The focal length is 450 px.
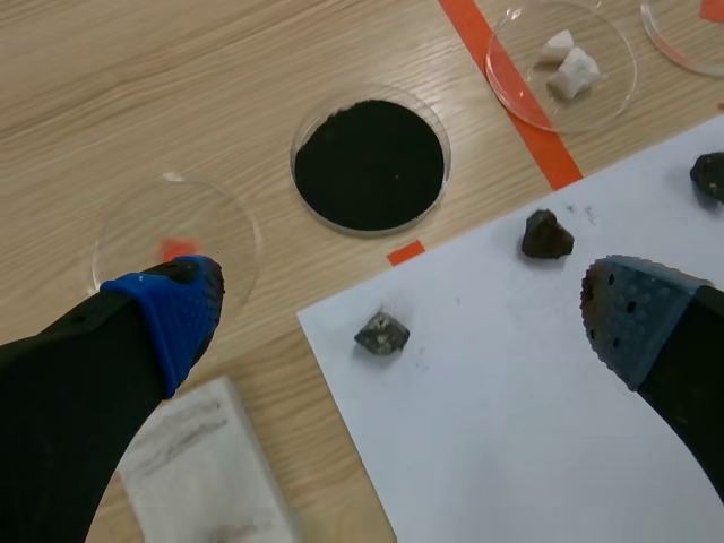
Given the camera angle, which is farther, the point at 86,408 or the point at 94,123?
the point at 94,123

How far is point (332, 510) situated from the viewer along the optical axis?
21.2cm

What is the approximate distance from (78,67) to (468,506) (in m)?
0.33

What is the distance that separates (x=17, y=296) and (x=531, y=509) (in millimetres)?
285

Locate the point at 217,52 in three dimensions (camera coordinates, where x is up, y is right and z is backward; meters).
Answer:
(0.138, -0.090, -0.268)

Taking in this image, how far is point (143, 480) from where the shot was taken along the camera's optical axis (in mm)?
205

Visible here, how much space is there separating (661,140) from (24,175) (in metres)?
0.37

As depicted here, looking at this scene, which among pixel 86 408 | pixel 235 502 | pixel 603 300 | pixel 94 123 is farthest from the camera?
pixel 94 123

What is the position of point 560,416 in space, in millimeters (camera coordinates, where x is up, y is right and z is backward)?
(-69, 97, -221)

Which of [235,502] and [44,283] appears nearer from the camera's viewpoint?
[235,502]

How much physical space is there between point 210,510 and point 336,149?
0.19m

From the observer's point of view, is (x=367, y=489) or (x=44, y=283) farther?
(x=44, y=283)

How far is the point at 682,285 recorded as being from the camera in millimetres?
78

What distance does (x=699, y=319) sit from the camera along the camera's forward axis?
0.242 ft

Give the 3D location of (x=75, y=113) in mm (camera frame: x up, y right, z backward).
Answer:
(98, -171, -259)

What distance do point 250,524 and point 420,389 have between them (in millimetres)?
100

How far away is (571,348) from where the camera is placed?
0.749 ft

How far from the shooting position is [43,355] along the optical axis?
6.2 centimetres

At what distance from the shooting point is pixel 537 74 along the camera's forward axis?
26.4 cm

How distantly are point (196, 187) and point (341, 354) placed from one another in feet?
0.41

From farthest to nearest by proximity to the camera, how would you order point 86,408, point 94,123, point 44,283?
point 94,123 > point 44,283 > point 86,408

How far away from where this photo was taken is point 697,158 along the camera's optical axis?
0.24 meters

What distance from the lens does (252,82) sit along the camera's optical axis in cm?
26.4
